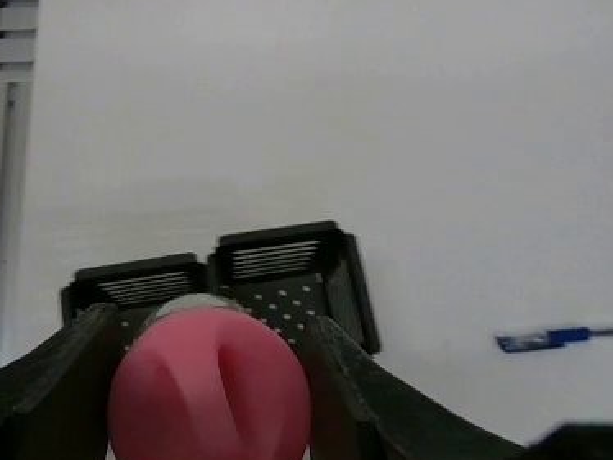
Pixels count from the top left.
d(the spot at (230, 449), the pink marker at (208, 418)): 0.3 in
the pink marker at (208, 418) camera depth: 4.5 in
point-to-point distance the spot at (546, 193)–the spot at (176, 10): 12.6 in
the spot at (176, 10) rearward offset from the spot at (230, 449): 15.7 in
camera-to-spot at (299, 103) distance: 19.8 in
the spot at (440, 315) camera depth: 18.5 in
